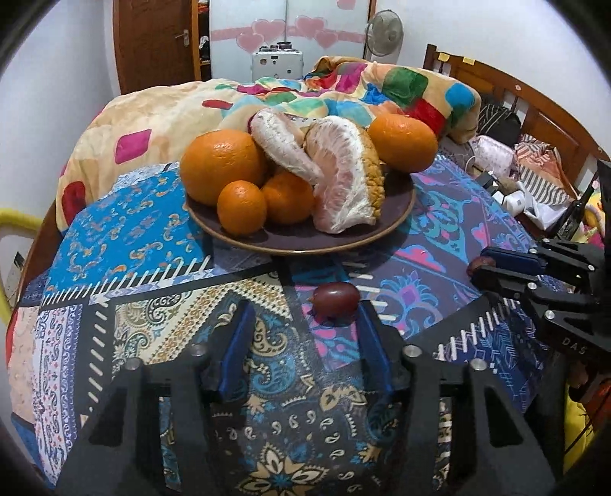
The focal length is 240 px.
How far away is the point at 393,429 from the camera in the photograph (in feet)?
0.258

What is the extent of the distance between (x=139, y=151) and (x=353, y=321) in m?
0.493

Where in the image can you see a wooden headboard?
[535, 99]

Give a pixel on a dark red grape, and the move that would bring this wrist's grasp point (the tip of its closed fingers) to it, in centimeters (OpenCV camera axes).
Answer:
(336, 300), offset (1.5, -0.8, -1.5)

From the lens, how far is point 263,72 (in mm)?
1273

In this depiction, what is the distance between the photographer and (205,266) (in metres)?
0.144

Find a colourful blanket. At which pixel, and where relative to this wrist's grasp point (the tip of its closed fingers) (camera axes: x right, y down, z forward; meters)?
(343, 88), offset (0.140, -0.629, 0.600)

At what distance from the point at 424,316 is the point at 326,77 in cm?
110.0

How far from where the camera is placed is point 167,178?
8.41 inches

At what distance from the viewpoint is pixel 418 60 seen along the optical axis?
3.853 ft

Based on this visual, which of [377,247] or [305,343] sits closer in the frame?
[305,343]

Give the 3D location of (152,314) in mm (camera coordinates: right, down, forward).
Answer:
(-94, 42, 117)

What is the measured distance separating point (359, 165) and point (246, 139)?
0.257 feet

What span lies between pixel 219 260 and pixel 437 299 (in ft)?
0.473

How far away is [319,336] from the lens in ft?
0.379

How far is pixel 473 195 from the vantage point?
218 millimetres

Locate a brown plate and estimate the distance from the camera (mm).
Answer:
(397,223), 142 mm

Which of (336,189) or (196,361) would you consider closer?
(196,361)

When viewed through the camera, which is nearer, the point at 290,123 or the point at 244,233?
the point at 244,233

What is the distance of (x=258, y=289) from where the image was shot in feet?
0.444

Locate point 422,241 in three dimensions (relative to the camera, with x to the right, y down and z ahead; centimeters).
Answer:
(8.8, -0.4, 16.4)
